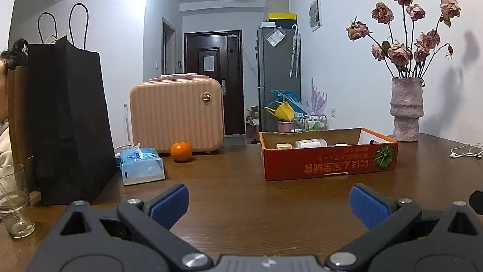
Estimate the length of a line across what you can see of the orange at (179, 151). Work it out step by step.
Actual size ~ 6.7 cm
Edges: (169, 152), (192, 151)
Apparent size = sqrt((192 - 169)**2 + (152 - 151)**2) = 23 px
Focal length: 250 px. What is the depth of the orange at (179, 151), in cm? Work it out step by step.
Depth = focal length * actual size / apparent size = 250 * 6.7 / 23 = 72.8 cm
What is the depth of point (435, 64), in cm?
91.5
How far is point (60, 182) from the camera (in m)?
0.356
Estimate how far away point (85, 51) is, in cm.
46.4
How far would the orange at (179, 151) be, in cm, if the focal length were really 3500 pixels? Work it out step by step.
Depth = focal length * actual size / apparent size = 3500 * 6.7 / 23 = 1019.6 cm
